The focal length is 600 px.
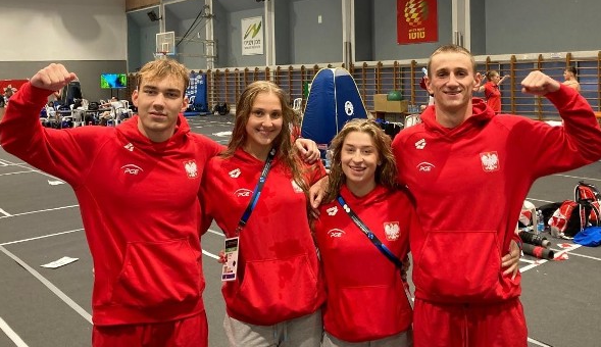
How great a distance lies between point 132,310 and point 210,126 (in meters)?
22.2

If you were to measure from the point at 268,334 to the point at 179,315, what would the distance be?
0.42m

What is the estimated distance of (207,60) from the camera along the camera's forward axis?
1286 inches

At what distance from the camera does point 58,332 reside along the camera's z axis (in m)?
5.10

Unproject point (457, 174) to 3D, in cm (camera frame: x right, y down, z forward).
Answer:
(69, 0, 261)

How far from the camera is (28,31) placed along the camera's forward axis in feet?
112

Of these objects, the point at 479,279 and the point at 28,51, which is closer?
the point at 479,279

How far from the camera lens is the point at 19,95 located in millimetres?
2369

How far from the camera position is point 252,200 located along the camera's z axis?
9.13 ft

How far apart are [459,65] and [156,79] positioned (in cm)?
132

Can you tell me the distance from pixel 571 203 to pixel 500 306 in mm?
5845

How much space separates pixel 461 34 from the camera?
20022mm

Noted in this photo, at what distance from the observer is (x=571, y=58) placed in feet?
57.1

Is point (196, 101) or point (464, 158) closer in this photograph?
point (464, 158)

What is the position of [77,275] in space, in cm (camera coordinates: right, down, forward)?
(-247, 112, 667)

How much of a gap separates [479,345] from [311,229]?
94 cm

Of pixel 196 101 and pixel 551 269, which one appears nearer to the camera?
pixel 551 269

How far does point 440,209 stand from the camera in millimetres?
2614

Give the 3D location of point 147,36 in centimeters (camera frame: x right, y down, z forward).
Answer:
(-961, -862, 3784)

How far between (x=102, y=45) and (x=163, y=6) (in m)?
5.15

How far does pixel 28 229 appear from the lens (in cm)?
889

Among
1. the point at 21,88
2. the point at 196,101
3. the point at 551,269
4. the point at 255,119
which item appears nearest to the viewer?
the point at 21,88

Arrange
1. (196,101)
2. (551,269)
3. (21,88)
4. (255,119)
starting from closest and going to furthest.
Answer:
(21,88)
(255,119)
(551,269)
(196,101)
